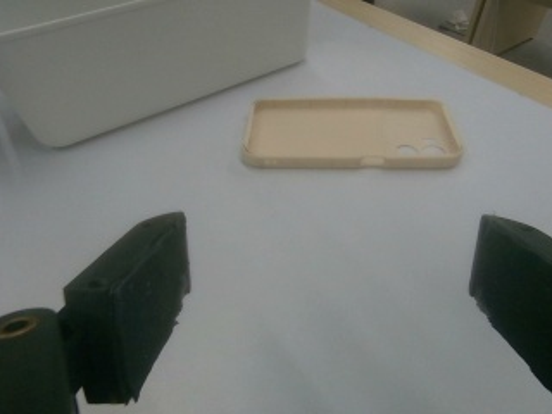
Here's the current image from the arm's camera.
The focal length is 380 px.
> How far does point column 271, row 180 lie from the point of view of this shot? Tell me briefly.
Close to 274 mm.
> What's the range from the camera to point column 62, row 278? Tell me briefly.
That's 226 mm.
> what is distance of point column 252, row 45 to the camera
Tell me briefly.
Estimated at 339 mm.
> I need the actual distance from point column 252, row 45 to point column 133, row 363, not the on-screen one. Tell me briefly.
Around 320 mm, point to point.
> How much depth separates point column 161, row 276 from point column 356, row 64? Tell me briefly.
About 302 mm further away.
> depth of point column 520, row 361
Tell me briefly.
175 mm from the camera.
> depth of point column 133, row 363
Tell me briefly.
That's 71 mm.
